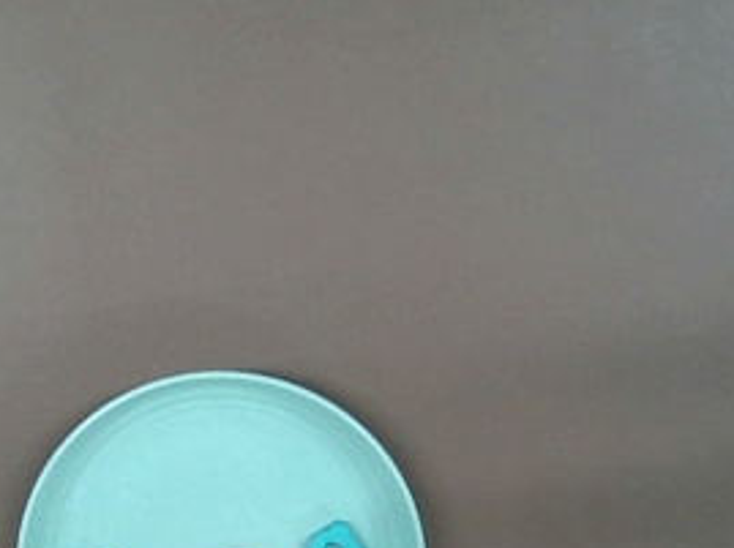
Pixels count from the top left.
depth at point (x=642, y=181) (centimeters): 53.1
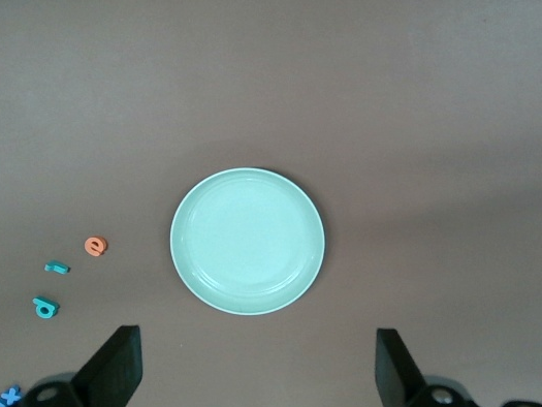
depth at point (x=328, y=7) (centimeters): 46.9
